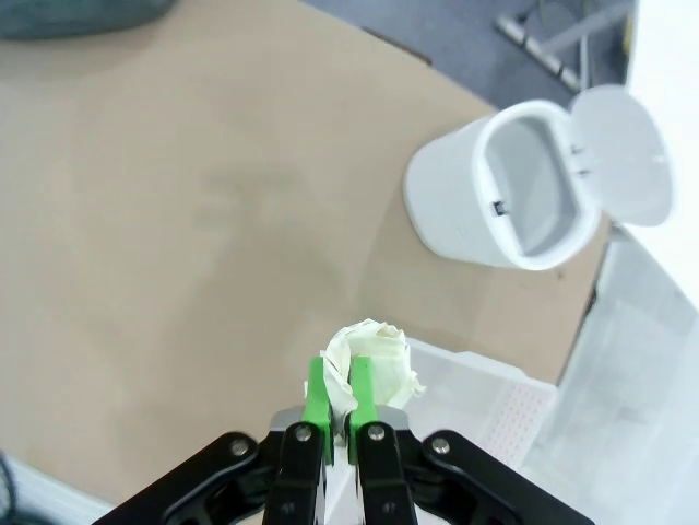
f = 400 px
Tell me the distance from the viewpoint to pixel 311,439.
Pixel 311,439 lies at roughly 9.5 cm from the camera.

Work out how far pixel 525,248 is from pixel 311,439.
Pixel 525,248 and pixel 311,439 sit about 33.2 cm from each other.

Could you check if pixel 655,323 is closer to the camera than 46 cm?
no

Compute the norm of the vector from pixel 655,323 to pixel 218,339.
A straight line from pixel 655,323 to pixel 218,339 would be 148.4 cm long.

Tell me the distance from the viewpoint to pixel 421,331.
From where the picture was taken, pixel 421,331 is about 41.7 cm away.

From pixel 421,331, how far is pixel 194,504?
A straight line from pixel 421,331 to pixel 194,504 would be 35.9 cm long.

If I'm looking through this camera, how far away is pixel 473,376?
The camera sees pixel 473,376 at a depth of 43.7 cm.

How far away from the viewer does pixel 525,248 sit?
From the lens, pixel 525,248 is about 36.5 cm away.

